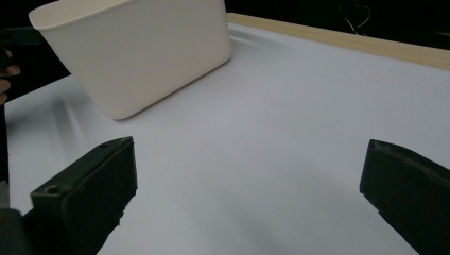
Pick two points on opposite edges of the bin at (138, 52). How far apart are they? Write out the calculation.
Physical size ≈ 24.5 cm
Edge pixels: (61, 60), (227, 60)
Size in pixels = 227 - 61 = 166 px
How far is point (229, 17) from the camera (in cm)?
59.7
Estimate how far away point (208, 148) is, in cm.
27.5
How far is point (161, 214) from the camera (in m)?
0.224
